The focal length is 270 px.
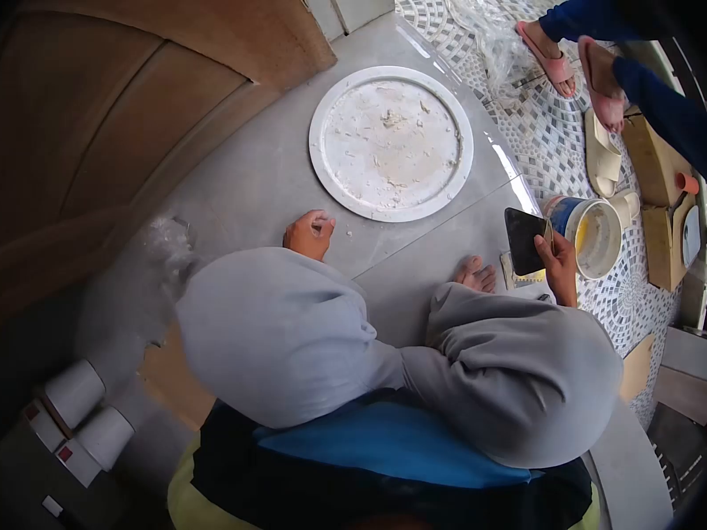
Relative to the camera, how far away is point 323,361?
18.8 centimetres

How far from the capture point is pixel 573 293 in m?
0.33

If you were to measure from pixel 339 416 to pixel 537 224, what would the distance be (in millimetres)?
403

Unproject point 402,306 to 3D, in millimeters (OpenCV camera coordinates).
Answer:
(102, 84, 549)

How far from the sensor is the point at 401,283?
544 mm

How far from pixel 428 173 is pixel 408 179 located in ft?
0.14

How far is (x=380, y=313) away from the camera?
559mm

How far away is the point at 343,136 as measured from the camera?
464 millimetres

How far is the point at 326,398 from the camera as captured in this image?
21.0 centimetres

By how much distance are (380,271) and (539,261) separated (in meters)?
0.31

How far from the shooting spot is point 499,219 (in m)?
0.47

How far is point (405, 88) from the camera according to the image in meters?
0.42

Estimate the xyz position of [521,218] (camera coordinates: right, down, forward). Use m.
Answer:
(0.282, -0.080, 0.389)

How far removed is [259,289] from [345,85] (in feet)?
1.43

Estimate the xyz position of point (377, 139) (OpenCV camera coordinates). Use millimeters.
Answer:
(47, -230, 459)

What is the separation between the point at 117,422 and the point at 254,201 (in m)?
1.98

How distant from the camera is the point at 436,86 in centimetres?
39.8

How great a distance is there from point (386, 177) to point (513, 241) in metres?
0.26
